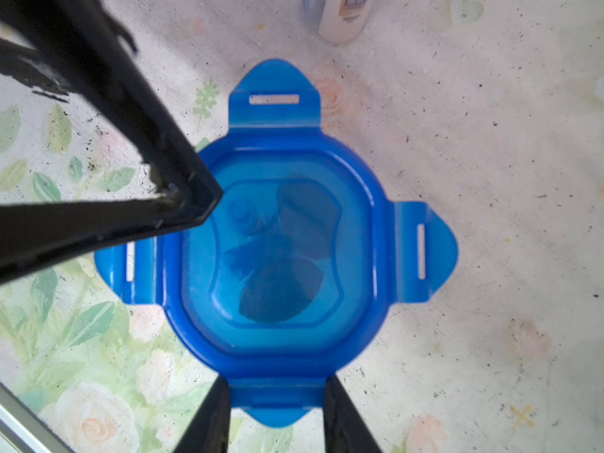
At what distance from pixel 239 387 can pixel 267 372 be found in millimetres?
12

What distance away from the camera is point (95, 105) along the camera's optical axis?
48 millimetres

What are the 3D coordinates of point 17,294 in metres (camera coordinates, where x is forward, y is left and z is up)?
(0.203, 0.260, -0.058)

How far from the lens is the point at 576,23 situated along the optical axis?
280mm

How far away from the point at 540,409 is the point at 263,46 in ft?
1.327

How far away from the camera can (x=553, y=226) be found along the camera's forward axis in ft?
0.866

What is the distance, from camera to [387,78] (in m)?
0.255

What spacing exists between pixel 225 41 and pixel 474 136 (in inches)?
9.80

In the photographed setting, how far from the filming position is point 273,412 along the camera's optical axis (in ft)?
0.315

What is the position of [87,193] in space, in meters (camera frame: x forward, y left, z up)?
(0.216, 0.199, 0.028)

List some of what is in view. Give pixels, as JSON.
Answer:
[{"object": "blue lid", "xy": [279, 250]}]

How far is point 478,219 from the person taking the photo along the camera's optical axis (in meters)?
0.256

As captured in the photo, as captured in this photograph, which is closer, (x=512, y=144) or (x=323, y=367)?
(x=323, y=367)

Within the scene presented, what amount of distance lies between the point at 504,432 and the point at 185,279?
0.317m

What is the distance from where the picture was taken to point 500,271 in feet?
0.839

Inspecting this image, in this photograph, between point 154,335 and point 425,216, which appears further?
point 154,335

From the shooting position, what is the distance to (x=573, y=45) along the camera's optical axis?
27.8 centimetres

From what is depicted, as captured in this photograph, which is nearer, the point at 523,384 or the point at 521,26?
the point at 523,384
